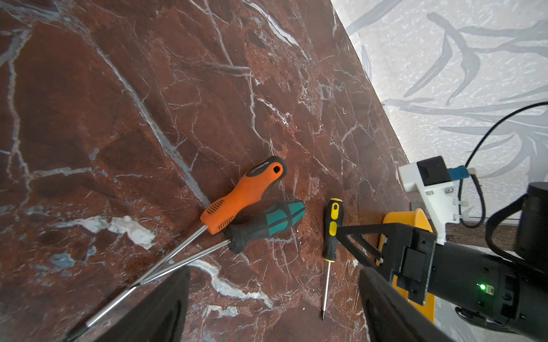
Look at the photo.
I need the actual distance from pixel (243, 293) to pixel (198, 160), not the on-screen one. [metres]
0.131 m
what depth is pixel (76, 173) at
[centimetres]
12.4 cm
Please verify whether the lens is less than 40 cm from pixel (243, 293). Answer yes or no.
yes
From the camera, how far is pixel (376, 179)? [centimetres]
43.0 cm
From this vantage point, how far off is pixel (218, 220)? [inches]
6.4 in
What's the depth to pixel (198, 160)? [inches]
6.9 in
